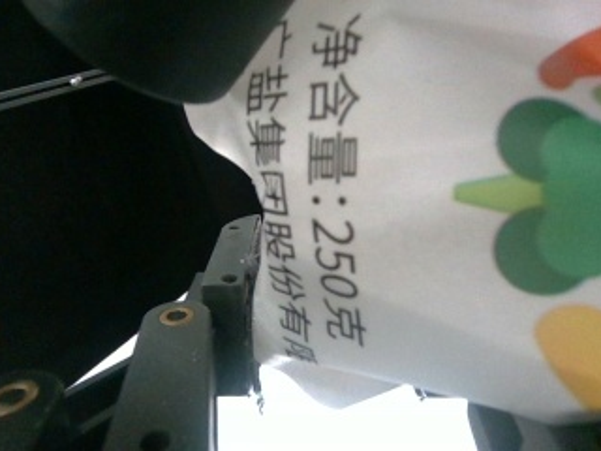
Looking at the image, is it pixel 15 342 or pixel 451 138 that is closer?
pixel 451 138

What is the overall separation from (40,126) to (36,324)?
42.7 cm

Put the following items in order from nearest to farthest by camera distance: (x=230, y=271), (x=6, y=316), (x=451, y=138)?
(x=451, y=138), (x=230, y=271), (x=6, y=316)

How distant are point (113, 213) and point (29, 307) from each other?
0.270 metres

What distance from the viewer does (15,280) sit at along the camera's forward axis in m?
0.830

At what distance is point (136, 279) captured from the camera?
3.325 feet

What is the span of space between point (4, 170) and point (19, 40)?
27.5cm

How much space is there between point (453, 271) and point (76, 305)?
1024 millimetres

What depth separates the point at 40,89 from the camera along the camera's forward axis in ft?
2.801

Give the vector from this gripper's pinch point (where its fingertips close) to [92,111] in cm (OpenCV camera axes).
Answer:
(-49.0, -27.2, 82.0)

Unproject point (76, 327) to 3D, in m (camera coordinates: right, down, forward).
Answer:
(-0.515, 0.235, 0.916)

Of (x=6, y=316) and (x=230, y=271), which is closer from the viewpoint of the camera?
(x=230, y=271)

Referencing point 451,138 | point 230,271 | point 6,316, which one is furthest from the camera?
point 6,316

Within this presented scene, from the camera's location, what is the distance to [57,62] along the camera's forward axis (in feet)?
2.895

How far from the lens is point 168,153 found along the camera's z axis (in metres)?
1.084

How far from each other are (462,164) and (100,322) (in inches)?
41.57

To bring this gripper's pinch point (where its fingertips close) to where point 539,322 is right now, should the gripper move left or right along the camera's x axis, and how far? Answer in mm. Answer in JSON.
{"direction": "right", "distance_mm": 28}

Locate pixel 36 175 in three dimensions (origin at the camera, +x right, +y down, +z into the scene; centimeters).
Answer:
(-56.5, -10.7, 85.0)

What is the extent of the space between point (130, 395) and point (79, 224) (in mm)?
978

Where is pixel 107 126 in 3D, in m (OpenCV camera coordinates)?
(-0.461, -0.236, 0.959)

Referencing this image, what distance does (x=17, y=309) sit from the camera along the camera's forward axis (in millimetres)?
834

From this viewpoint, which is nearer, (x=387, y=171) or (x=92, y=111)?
(x=387, y=171)

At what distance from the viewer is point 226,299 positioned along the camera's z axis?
3.46 inches

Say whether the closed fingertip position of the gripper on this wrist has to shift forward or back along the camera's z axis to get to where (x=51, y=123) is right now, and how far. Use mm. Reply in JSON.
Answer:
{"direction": "forward", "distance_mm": 759}

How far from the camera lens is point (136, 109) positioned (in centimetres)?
102.2

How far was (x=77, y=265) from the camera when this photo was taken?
2.999 feet

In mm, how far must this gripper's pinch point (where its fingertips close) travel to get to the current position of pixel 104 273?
975
